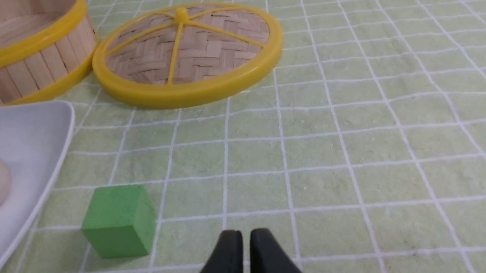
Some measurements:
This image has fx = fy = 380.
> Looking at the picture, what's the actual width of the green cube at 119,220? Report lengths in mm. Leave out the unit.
51
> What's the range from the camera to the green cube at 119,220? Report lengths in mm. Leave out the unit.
243
